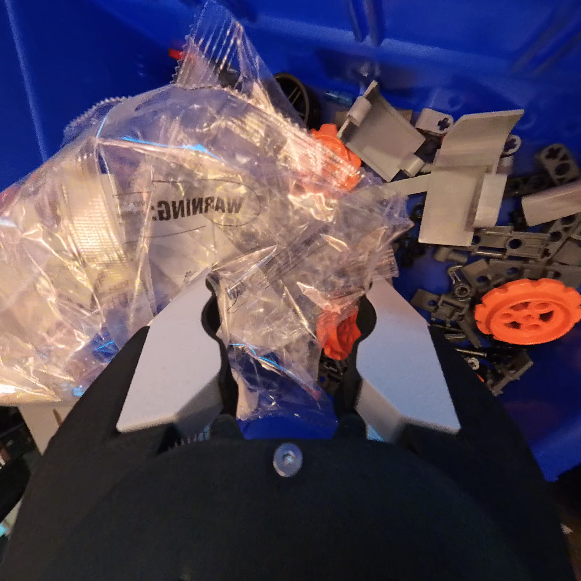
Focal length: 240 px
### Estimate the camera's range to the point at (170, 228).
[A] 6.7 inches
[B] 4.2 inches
[B]

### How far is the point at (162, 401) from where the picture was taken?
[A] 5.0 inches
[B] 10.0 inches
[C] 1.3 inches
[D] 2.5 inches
[D]

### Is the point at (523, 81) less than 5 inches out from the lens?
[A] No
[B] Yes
[B]

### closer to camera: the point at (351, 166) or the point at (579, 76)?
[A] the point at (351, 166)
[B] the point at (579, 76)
[B]

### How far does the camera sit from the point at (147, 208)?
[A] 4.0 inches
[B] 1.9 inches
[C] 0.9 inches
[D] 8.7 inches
[A]

